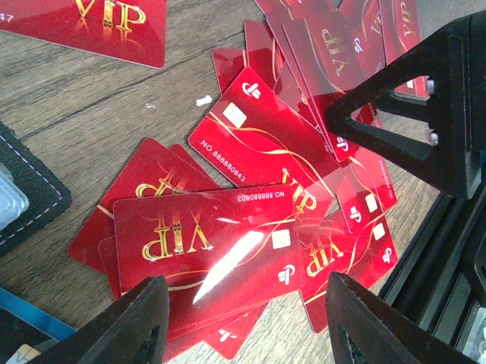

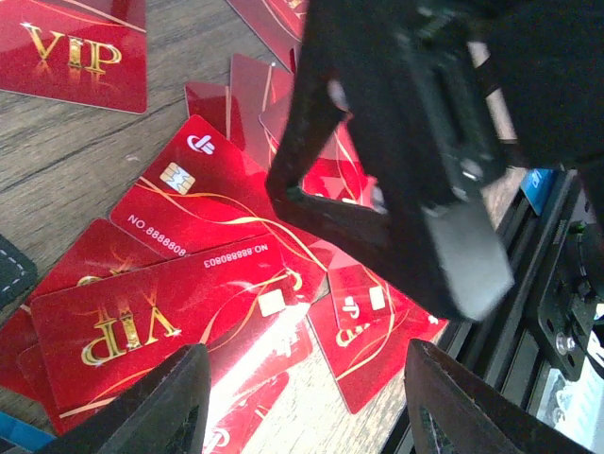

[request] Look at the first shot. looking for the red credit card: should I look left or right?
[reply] left
